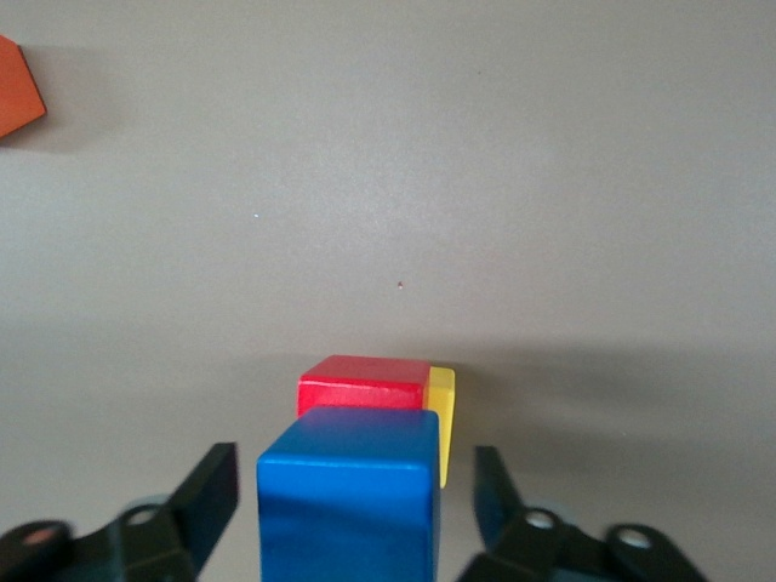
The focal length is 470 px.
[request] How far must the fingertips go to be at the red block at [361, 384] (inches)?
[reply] 1.1 in.
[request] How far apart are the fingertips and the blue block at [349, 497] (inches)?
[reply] 1.5 in.
